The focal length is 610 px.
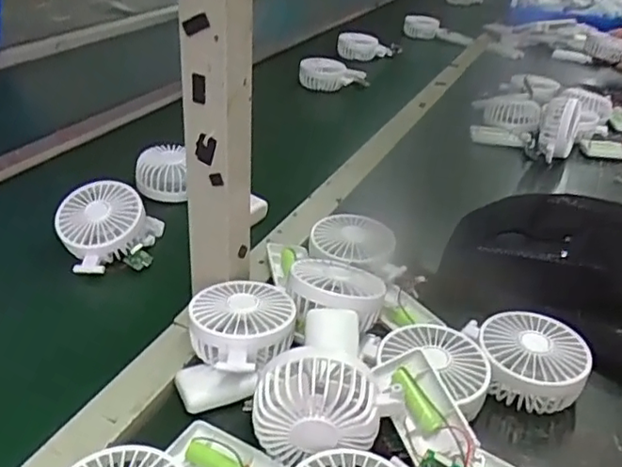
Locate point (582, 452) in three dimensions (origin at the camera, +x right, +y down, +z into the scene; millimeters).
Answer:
(204, 164, 456)

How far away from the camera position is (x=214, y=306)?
492mm

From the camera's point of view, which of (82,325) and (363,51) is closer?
(82,325)

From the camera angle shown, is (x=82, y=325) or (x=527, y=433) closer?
(x=527, y=433)

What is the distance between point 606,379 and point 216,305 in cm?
33.4

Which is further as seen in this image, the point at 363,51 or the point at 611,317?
the point at 363,51

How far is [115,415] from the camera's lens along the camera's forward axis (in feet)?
1.49

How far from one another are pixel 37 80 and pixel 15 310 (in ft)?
2.40

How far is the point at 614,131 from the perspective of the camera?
98.1cm

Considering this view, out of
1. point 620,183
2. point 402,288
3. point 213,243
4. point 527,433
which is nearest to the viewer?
point 527,433

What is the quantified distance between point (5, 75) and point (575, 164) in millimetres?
997

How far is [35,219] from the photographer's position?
2.262 feet

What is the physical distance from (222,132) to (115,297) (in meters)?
0.22

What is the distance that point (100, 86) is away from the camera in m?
1.14

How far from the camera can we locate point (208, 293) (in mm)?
512

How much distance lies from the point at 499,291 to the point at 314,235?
190mm

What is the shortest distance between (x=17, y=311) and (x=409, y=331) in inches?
13.98

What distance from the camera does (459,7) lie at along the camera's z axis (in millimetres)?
2228

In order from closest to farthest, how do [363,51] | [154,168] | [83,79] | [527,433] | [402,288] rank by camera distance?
[527,433] < [402,288] < [154,168] < [83,79] < [363,51]

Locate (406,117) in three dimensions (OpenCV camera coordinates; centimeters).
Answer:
(16.6, -20.0, 104.6)

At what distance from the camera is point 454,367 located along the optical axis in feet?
1.53

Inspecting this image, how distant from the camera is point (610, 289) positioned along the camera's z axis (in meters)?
0.59

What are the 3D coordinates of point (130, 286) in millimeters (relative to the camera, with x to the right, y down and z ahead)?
(-179, 53, 602)
